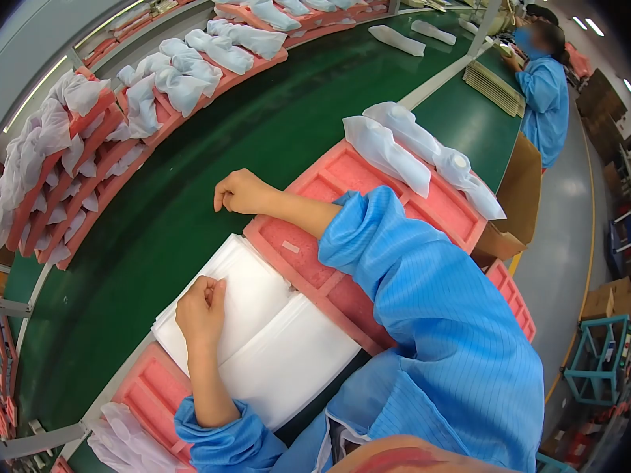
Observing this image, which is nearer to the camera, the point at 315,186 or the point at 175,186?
the point at 315,186

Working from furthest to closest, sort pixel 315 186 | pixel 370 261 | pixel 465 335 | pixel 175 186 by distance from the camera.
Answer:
1. pixel 175 186
2. pixel 315 186
3. pixel 370 261
4. pixel 465 335

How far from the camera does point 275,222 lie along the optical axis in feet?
1.347

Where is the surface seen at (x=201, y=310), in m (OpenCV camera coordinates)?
(-0.158, 0.103, 0.301)

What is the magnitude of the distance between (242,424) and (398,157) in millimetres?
494

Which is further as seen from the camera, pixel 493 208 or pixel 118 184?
pixel 118 184

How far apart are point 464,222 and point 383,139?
234 millimetres

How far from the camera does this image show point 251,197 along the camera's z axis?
1.162 feet

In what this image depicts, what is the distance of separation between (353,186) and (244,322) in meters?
0.303

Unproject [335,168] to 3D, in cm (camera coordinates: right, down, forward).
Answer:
(3.8, -12.9, 44.7)

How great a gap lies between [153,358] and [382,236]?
1.432 ft

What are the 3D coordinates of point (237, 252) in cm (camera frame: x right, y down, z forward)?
(-12.6, 2.6, 37.9)

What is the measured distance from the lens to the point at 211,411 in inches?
10.18

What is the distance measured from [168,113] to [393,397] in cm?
64.3

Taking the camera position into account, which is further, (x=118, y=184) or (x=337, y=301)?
(x=118, y=184)

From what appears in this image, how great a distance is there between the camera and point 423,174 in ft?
1.314

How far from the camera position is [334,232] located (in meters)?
0.324

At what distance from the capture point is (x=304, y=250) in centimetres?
40.3

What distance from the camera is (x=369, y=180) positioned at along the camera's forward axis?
44.8cm

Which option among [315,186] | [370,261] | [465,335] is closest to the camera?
[465,335]

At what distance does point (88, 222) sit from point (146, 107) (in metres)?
0.310

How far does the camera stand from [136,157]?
44.0cm

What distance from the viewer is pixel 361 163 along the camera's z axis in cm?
45.1
